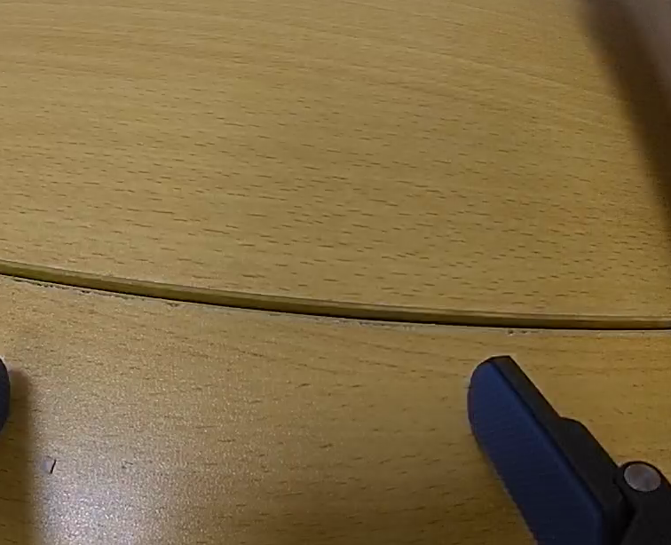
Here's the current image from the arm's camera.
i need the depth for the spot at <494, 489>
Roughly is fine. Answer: Depth: 11 cm.
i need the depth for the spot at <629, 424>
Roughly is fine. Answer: Depth: 12 cm.
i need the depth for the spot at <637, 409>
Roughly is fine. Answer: Depth: 12 cm.
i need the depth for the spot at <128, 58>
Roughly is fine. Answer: Depth: 15 cm.
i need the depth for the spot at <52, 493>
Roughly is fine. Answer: Depth: 10 cm.
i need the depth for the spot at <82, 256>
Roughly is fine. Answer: Depth: 12 cm.
